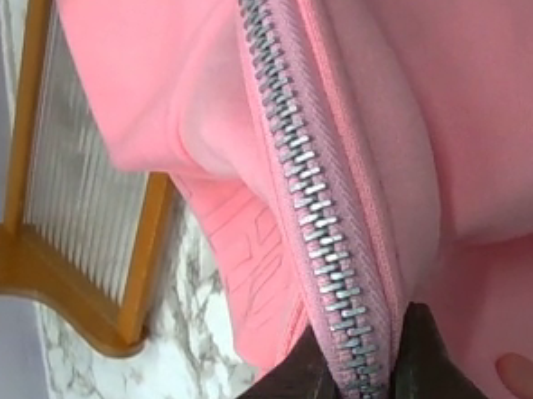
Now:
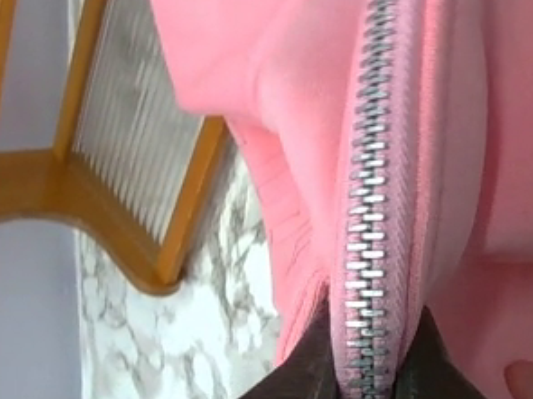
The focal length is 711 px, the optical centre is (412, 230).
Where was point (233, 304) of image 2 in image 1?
[199, 356]
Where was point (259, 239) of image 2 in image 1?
[216, 288]
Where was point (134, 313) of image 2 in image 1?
[102, 378]
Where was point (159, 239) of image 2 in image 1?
[118, 300]
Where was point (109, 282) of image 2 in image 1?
[74, 351]
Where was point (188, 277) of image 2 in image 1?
[152, 335]
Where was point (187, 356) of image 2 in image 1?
out of view
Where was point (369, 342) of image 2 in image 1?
moved
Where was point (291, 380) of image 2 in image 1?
on the gripper
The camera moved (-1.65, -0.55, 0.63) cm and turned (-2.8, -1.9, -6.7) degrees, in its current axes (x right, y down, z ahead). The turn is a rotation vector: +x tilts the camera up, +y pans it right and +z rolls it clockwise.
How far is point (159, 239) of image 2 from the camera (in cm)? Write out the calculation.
In image 1: (118, 300)
Lens distortion: small
Without the rotation = (118, 300) rotated by (2.8, 1.9, 6.7) degrees = (142, 232)
Disparity in x = 142 - 159 = -17 px
Pixels from centre = 142 - 412 = -270 px
Depth = (focal length * move right - pixels from centre * move ahead) / disparity = (711 * (-1.65) - (-270) * 0.63) / (-17) = (-1173.15 - (-170.1)) / (-17) = -1003.05 / (-17) = 59.0 cm
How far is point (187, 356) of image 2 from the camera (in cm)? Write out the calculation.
In image 1: out of view, so can't triangulate
Depth by eye: about 59.7 cm
